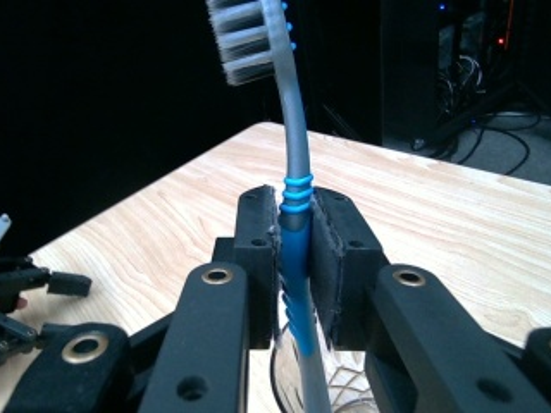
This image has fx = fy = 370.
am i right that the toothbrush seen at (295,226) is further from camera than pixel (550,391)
Yes.

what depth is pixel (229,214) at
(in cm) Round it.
46 centimetres.

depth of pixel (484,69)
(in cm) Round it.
170 centimetres.

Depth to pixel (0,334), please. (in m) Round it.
0.29 metres.

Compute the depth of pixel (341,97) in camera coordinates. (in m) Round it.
1.60 metres.

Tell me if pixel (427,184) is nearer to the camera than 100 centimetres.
Yes.

